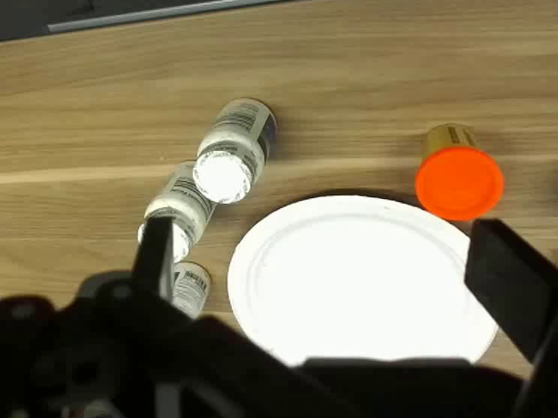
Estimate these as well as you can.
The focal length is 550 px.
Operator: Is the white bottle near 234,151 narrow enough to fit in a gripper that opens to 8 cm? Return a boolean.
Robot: true
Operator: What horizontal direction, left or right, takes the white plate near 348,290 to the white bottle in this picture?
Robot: left
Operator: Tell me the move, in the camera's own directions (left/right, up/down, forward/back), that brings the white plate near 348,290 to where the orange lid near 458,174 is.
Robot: right by 3.9 cm; up by 10.4 cm; back by 12.9 cm
